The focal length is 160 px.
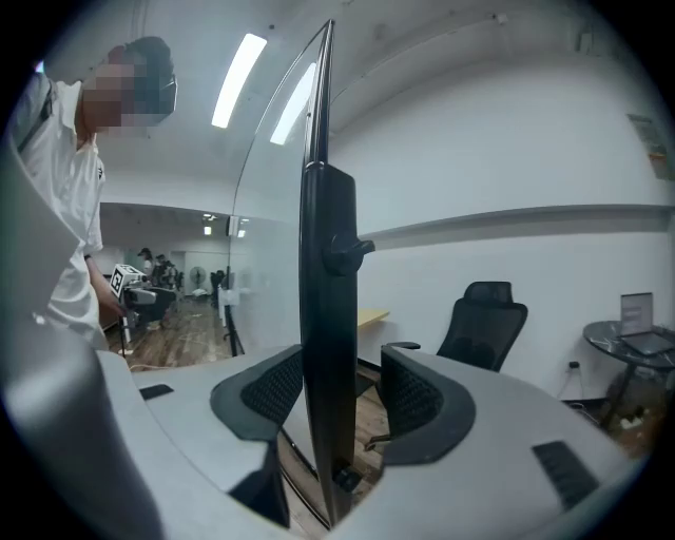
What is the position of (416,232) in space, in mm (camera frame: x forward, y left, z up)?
(1307, -681, 318)

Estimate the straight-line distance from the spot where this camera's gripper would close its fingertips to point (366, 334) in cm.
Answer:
176.4

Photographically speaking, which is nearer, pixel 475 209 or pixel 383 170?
pixel 475 209

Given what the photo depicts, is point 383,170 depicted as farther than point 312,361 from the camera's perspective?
Yes

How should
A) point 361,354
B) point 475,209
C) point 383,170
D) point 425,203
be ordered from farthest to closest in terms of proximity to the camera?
point 361,354 > point 383,170 > point 425,203 > point 475,209

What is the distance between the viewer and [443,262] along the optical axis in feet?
3.748

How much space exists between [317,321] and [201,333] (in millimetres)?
3397

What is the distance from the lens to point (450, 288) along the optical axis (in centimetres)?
109.7

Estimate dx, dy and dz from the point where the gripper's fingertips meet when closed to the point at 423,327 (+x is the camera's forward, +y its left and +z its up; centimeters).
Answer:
(114.8, -74.8, -46.3)

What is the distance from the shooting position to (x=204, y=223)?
3.731 m

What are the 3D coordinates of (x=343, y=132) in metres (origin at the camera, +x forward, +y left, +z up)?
(1.863, -0.065, 1.943)

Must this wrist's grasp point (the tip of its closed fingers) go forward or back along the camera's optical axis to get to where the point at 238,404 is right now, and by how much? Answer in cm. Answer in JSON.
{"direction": "back", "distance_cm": 6.3}

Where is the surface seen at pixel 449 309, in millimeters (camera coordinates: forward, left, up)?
(1096, -881, -325)

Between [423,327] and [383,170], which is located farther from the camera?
[383,170]

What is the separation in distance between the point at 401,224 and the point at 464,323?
3.121ft

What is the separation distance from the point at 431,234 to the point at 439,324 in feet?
2.459

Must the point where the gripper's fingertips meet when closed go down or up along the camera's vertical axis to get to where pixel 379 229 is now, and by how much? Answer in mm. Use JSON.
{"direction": "up", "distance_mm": 442}

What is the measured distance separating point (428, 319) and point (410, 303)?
0.685 ft

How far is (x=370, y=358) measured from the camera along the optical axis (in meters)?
1.654

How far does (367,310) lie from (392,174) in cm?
138.4

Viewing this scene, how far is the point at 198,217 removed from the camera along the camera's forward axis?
3620mm

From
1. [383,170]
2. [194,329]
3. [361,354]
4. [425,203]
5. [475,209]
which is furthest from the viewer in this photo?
[194,329]

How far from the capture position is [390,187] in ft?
4.640

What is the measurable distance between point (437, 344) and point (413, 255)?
0.796 metres

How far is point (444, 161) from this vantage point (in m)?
1.033

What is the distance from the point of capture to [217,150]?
2.097 metres

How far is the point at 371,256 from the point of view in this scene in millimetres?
1656
